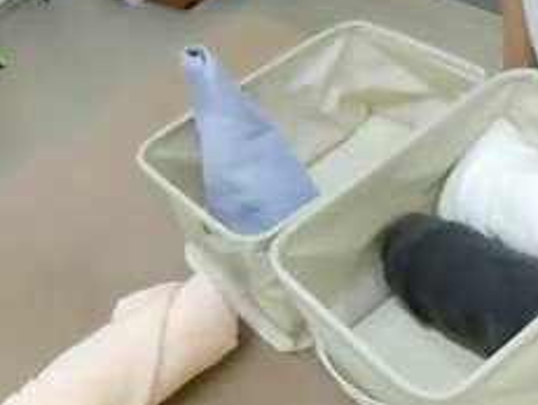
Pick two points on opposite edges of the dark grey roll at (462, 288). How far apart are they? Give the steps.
Real size ≈ 8.3 cm
Endpoints: (441, 332), (488, 237)
Size in the image = √((488 - 441)² + (332 - 237)²) = 106 px
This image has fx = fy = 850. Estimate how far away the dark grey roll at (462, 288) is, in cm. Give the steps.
Distance from the camera = focal length · real size / size in the image = 850 · 8.3 / 106 = 66.6 cm
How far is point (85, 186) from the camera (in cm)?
101.3
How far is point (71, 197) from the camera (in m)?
1.003
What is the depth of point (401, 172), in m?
0.686
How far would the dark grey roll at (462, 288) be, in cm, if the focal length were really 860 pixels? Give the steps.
Distance from the camera = focal length · real size / size in the image = 860 · 8.3 / 106 = 67.3 cm
